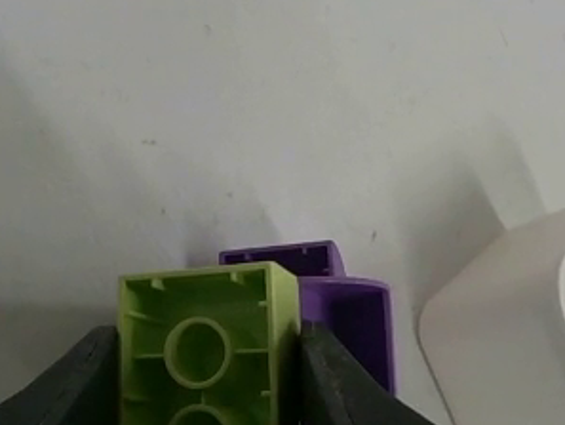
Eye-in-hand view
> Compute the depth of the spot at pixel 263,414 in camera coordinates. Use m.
roughly 0.131 m
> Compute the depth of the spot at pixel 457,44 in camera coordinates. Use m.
roughly 0.328 m
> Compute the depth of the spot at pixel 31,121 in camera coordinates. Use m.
roughly 0.183 m
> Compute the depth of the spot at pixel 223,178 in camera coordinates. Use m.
roughly 0.222 m
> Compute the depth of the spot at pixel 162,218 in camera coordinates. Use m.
roughly 0.204 m
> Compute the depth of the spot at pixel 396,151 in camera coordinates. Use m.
roughly 0.283 m
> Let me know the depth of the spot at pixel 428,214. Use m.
roughly 0.288 m
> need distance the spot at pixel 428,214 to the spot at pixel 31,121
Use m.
roughly 0.159 m
